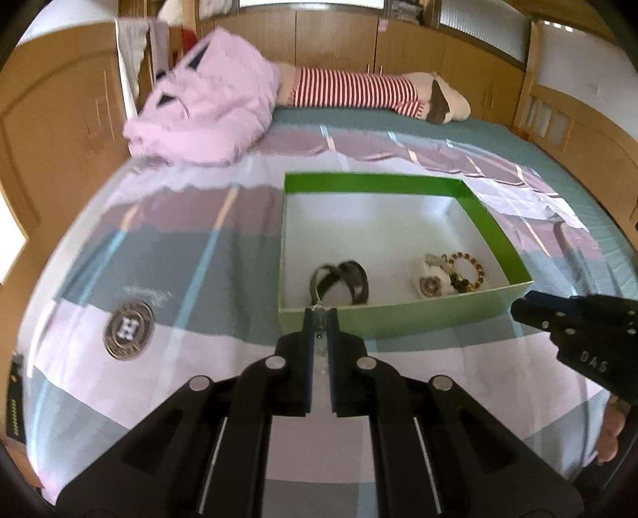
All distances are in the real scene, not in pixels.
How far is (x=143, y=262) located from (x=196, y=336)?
158 millimetres

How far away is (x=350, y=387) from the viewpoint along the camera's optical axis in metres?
0.07

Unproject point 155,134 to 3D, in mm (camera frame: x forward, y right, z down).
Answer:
(392, -349, -255)

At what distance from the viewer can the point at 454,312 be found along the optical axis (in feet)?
0.70

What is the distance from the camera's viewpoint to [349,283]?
26.8 centimetres

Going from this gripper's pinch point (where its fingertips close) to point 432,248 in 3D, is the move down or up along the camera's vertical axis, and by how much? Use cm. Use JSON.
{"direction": "up", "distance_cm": 4.3}

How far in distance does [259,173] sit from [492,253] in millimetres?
427

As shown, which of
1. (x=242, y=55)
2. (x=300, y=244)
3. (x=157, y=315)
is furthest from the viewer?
(x=242, y=55)

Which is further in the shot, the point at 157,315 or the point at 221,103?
the point at 221,103

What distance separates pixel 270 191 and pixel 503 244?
370mm

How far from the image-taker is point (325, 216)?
36.2 centimetres

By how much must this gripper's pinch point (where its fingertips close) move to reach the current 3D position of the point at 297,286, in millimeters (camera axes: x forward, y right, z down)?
(149, -25, 2)

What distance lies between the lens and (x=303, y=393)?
69 millimetres

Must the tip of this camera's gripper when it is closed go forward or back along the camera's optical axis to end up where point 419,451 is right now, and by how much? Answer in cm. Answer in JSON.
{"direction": "back", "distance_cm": 8.9}

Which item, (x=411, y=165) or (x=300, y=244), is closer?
(x=300, y=244)

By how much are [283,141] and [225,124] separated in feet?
0.51

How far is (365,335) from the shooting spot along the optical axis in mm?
227

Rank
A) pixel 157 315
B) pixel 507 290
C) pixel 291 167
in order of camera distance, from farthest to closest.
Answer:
pixel 291 167
pixel 157 315
pixel 507 290

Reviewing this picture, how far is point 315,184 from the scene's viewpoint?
0.33 meters

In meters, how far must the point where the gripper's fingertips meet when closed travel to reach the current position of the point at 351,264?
0.14

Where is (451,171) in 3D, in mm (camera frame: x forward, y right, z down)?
(508, 321, -197)

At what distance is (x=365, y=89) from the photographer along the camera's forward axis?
81.0 centimetres

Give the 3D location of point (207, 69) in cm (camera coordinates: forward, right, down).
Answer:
(48.9, -31.0, -51.2)

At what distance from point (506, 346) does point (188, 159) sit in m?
0.65

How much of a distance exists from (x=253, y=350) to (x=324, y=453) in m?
0.12

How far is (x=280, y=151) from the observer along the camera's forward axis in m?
0.53

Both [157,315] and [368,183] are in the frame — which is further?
[368,183]
